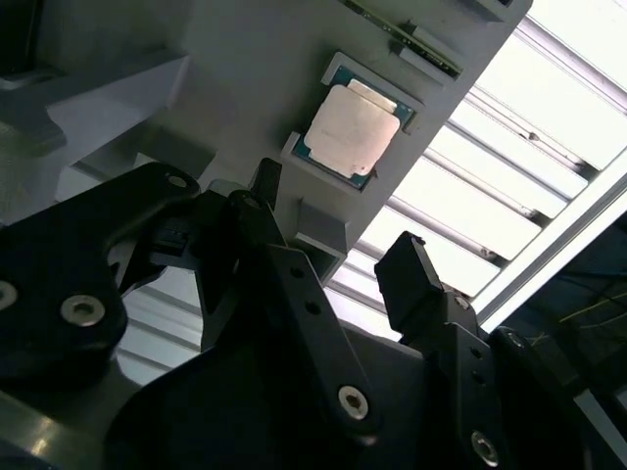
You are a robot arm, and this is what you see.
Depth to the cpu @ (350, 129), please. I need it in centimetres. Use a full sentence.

Looking through the camera, the cpu @ (350, 129) is about 21.2 cm away.

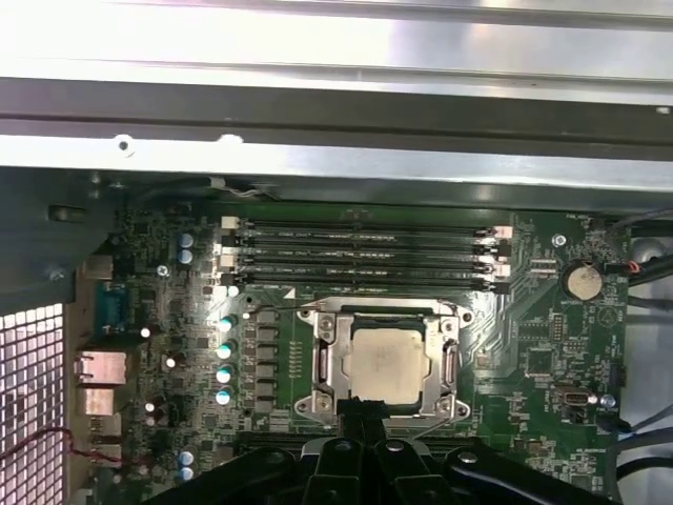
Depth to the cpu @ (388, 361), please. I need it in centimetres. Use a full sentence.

Looking through the camera, the cpu @ (388, 361) is about 23.8 cm away.

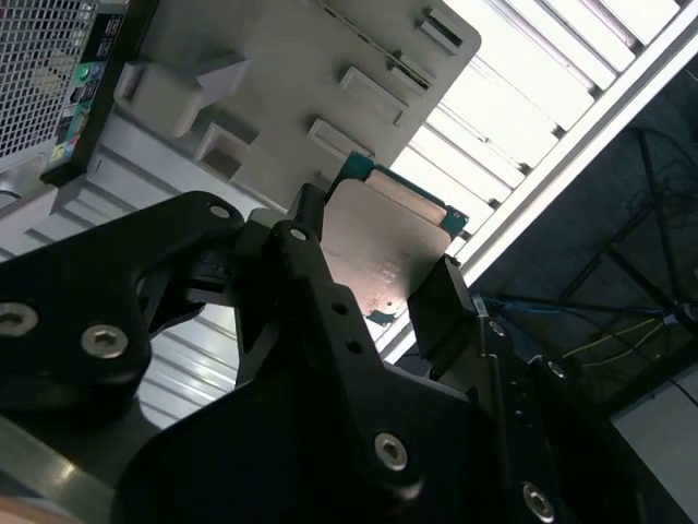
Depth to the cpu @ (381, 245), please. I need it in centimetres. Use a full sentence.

Looking through the camera, the cpu @ (381, 245) is about 14.1 cm away.

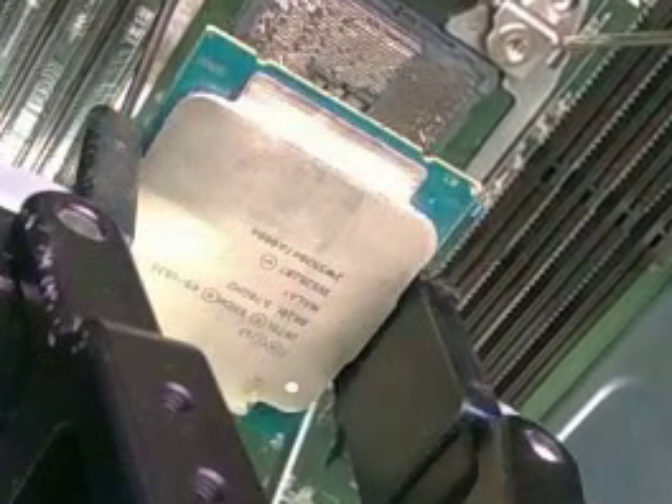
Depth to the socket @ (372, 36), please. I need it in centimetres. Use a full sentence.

Looking through the camera, the socket @ (372, 36) is about 20.6 cm away.

